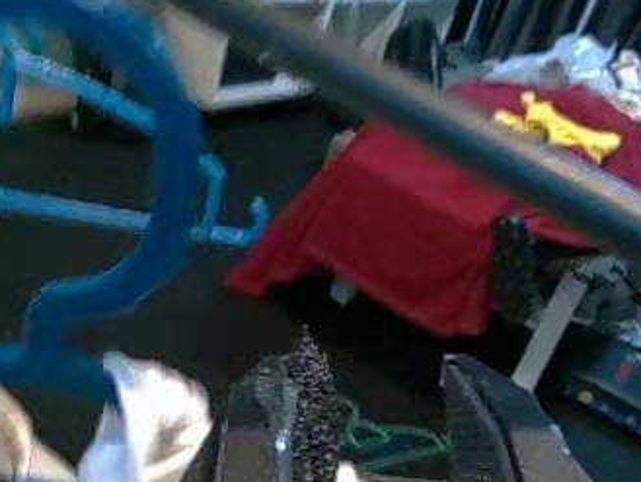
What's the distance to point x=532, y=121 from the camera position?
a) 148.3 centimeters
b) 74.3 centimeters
a)
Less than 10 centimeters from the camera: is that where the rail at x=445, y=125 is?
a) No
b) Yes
a)
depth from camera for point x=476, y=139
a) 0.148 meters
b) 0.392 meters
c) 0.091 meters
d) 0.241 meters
d)
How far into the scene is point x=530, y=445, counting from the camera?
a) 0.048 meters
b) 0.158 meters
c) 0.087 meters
c)
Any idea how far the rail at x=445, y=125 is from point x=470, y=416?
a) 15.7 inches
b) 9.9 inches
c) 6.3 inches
c)
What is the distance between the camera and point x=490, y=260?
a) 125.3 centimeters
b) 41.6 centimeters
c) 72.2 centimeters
a)
